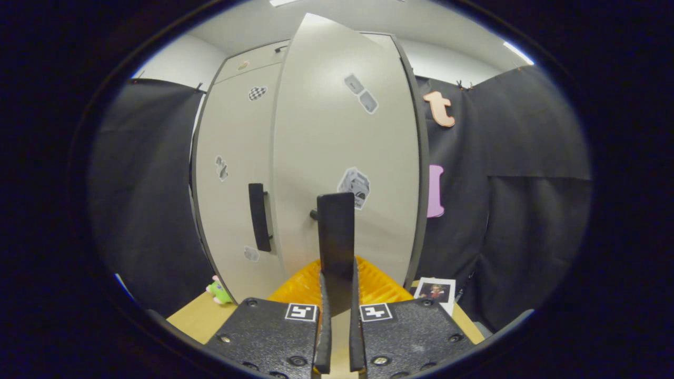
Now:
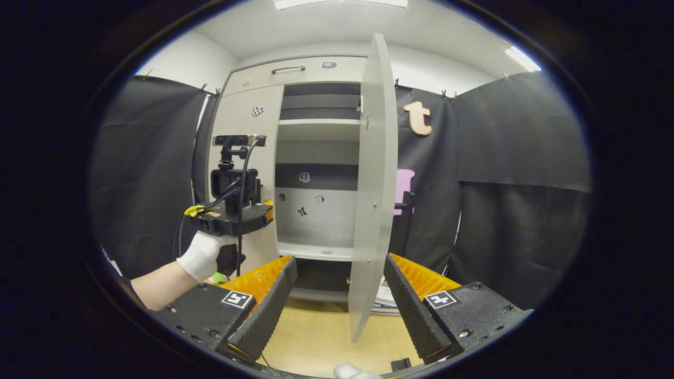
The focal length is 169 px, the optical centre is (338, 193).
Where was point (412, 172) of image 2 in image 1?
[440, 168]
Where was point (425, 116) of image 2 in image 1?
[446, 106]
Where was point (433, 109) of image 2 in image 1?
[453, 100]
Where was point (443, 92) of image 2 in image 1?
[459, 83]
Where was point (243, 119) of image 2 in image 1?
[239, 104]
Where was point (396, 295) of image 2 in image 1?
on the gripper
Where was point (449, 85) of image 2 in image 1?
[462, 74]
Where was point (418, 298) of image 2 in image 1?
on the gripper
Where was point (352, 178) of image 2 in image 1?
hidden
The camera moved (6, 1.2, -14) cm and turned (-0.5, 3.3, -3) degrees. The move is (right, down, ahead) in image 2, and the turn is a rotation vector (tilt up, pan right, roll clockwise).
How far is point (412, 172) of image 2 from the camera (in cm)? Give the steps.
Same point in image 1: (440, 168)
Lens distortion: too large to triangulate
Depth by eye ≈ 92.5 cm
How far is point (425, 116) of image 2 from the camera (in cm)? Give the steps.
Same point in image 1: (446, 106)
Lens distortion: too large to triangulate
Depth by eye ≈ 90.4 cm
